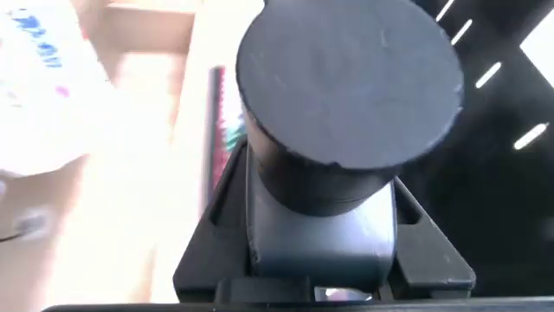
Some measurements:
Give the 3D distance separating point column 98, row 250 and point column 92, row 97. Tell me briefly.
Roughly 11.4 in.
Please tell me the depth of point column 36, row 65 as seen from the camera. Tell me briefly.
Estimated at 16.5 in.
Q: distance between point column 94, row 101 and point column 21, row 39? Tell me briefly.
Just about 4.9 in.
Distance of point column 61, row 204 from camera < 40 in?
yep
Given 10 in, is point column 98, row 250 nearer the camera than that?
nope
Any idea how far point column 151, row 187 is from point column 36, row 65? Tell me briefly.
12.0 in
How much farther away does point column 151, row 187 sit than point column 94, row 101? Tell me briefly.
It's 5.7 in farther away.
